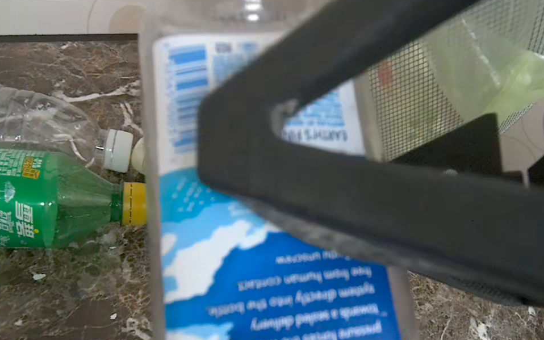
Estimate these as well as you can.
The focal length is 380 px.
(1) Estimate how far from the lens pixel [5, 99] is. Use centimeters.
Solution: The range from the camera to pixel [5, 99] is 30.1 centimeters.
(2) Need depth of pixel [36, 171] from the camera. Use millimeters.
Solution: The z-distance from the camera to pixel [36, 171] is 250 millimeters.
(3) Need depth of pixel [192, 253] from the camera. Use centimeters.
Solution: The depth of pixel [192, 253] is 6.7 centimeters.
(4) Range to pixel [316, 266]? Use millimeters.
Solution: From the lens, pixel [316, 266] is about 66 millimeters away.
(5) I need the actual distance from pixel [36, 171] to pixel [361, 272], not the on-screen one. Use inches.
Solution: Measured point to point, pixel [36, 171] and pixel [361, 272] are 9.7 inches apart.
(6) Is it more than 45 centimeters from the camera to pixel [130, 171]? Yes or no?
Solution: no
